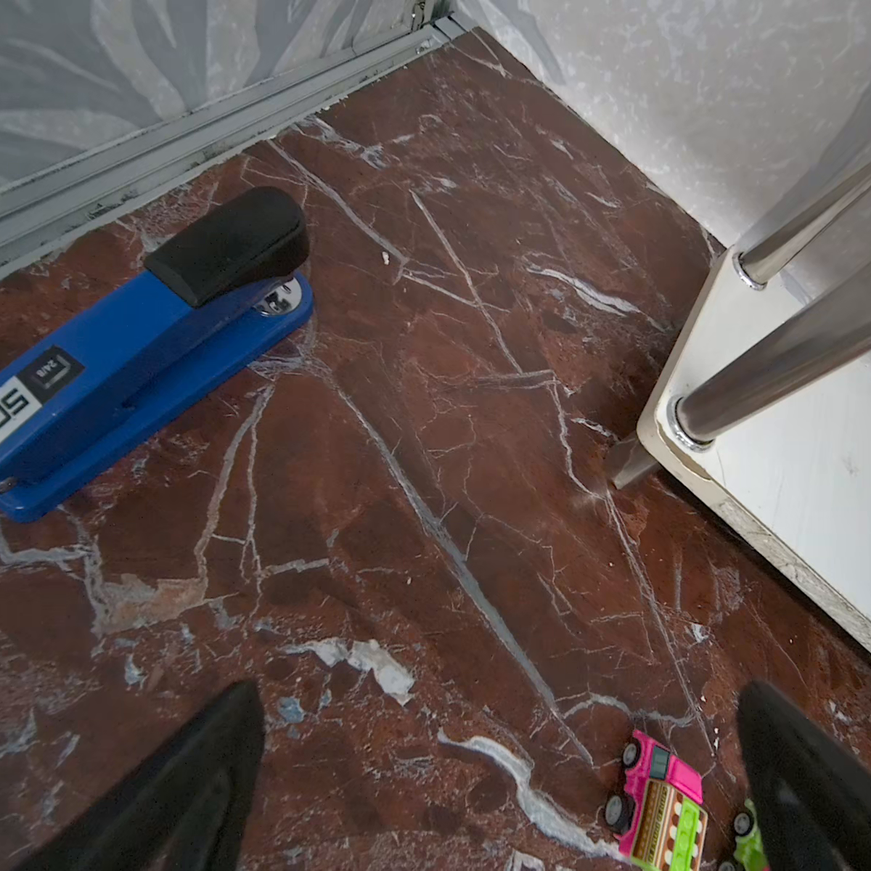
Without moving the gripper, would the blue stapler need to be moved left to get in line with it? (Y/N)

N.

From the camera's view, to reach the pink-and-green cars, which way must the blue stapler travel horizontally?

Right.

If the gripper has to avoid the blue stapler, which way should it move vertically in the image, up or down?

Down.

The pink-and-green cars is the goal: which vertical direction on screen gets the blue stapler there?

Down.

